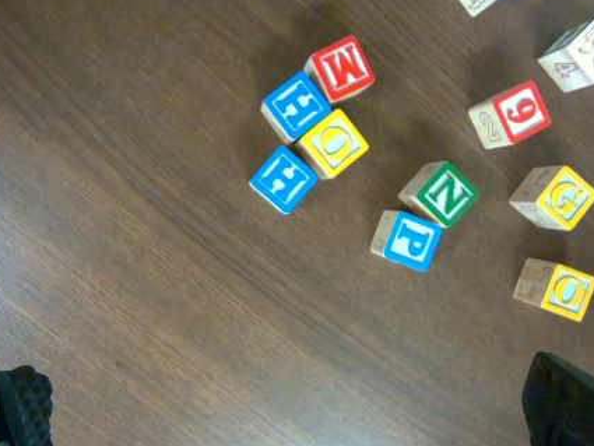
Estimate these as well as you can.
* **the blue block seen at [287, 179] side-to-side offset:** Right 0.8 centimeters.
